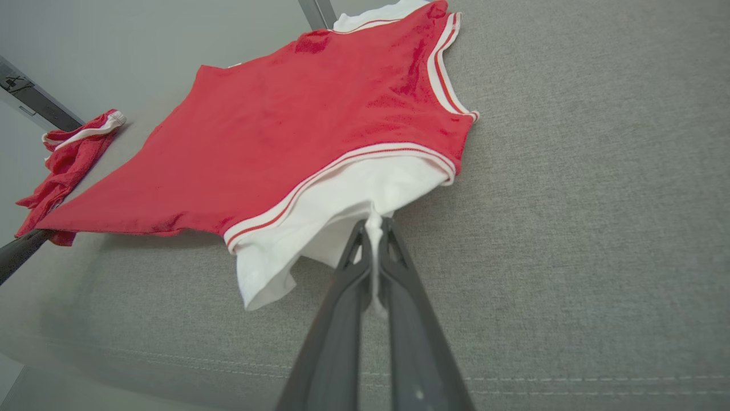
The 3D distance between the spot at pixel (536, 385) and the spot at pixel (245, 346) comes to 17.7 centimeters.
In the comparison between the spot at pixel (612, 200) and the spot at pixel (245, 346), the closer to the camera is the spot at pixel (612, 200).
The spot at pixel (60, 187) lies at roughly 42.1 centimeters from the camera.
Comparing the spot at pixel (536, 385) and the spot at pixel (53, 272), the more distant object is the spot at pixel (53, 272).
From the viewpoint of this photo, the spot at pixel (207, 182) is 27.0 centimeters away.
The estimated depth of the spot at pixel (283, 236) from the camera is 14.8 centimeters.
